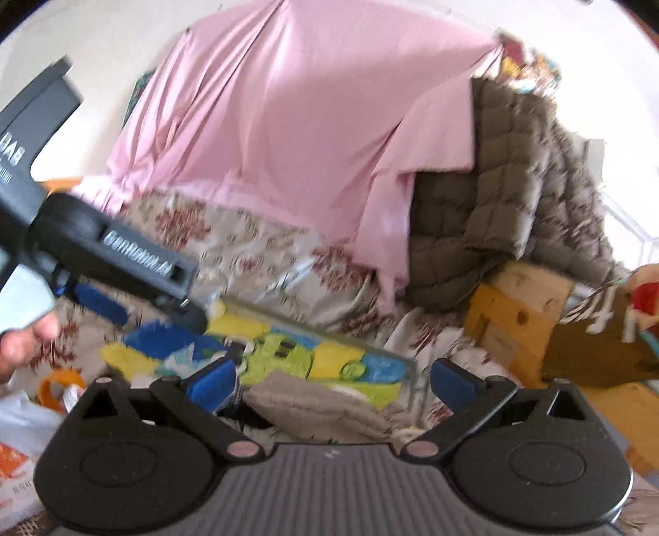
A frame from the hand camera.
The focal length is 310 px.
Query: Which is closer to the camera if you compare the spot at <236, 408> and the spot at <416, 286>? Return JSON.
Result: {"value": "spot at <236, 408>"}
Query: Which is farther away in this picture, the spot at <230, 193> or the spot at <214, 40>? Return JSON.
Result: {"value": "spot at <214, 40>"}
Query: For this image, determine the depth of the spot at <332, 336>. Give it in m. Return JSON.
Result: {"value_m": 0.478}
Query: At what distance from the camera does the spot at <146, 215> appear in m? Return JSON.
Result: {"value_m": 0.634}
Query: Estimate how far the spot at <416, 286> lies from the spot at <230, 193> in the physical scene. Give it in m. Return JSON.
Result: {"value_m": 0.515}
